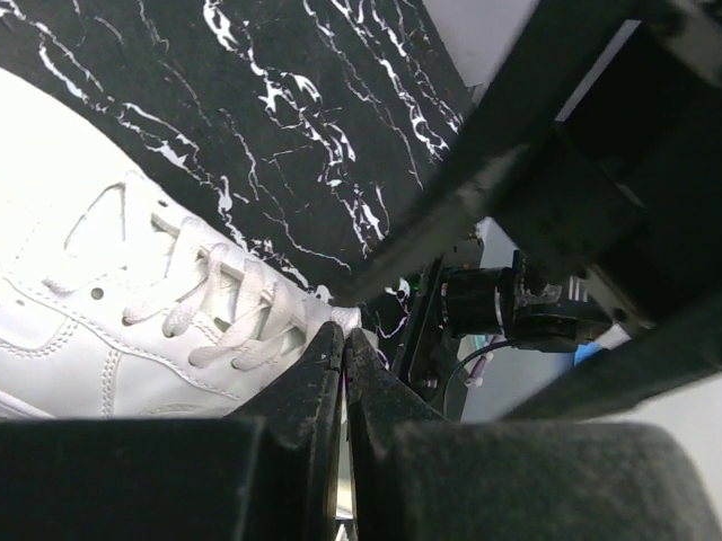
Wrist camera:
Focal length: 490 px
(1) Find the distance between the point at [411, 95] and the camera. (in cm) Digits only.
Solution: 45.8
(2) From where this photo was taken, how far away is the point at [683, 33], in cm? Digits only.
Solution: 12.0
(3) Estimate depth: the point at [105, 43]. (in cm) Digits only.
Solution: 23.3
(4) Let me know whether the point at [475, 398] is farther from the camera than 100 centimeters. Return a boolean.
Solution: false
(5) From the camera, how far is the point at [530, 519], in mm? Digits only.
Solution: 30
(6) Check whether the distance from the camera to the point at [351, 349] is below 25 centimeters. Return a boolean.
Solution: true
